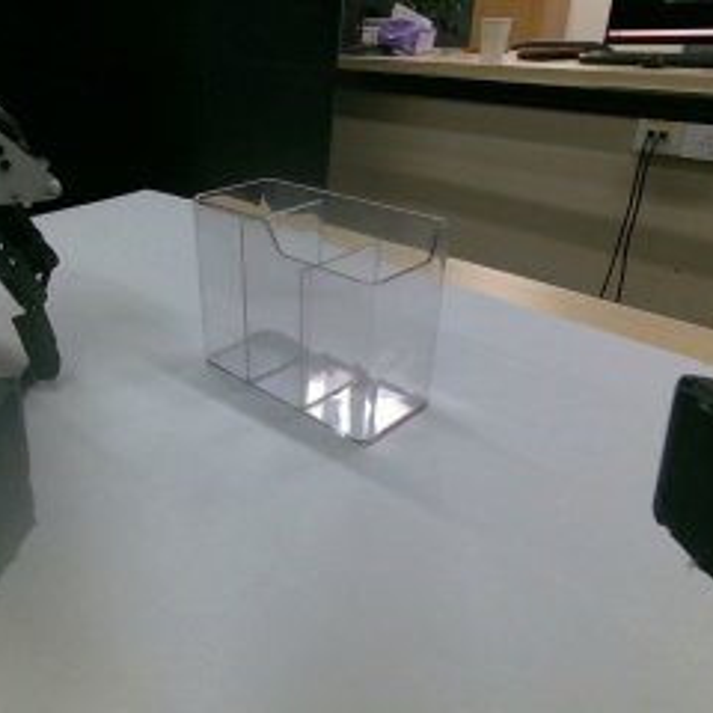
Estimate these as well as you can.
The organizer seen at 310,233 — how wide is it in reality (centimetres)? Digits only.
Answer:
12.8
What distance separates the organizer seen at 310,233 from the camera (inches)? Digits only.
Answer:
14.1
